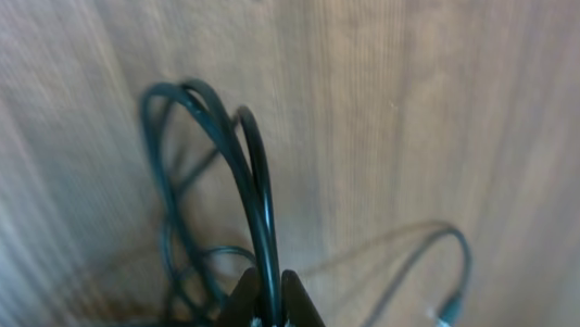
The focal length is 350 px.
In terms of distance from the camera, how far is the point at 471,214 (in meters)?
0.303

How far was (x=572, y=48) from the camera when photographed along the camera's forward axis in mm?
260

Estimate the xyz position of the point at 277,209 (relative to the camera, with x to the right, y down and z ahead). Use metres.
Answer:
(-0.007, 0.025, 0.195)

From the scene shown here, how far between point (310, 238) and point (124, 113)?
0.133 meters

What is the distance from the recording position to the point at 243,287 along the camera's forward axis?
80 millimetres

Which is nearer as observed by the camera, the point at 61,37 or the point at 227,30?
the point at 61,37

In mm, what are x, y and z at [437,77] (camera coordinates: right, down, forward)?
(85, -50, 207)

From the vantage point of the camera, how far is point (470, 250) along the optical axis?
1.102 feet

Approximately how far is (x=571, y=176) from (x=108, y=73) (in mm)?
429

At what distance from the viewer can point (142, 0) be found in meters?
0.120

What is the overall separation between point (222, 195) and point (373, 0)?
116 mm

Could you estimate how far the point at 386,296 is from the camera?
0.299m

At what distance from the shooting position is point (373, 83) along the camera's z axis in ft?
0.612

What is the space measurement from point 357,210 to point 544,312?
1.692 ft

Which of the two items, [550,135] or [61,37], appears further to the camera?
[550,135]

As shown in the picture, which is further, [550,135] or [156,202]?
[550,135]

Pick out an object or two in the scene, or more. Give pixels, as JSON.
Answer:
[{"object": "looped cable", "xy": [255, 174]}]

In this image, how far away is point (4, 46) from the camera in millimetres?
107
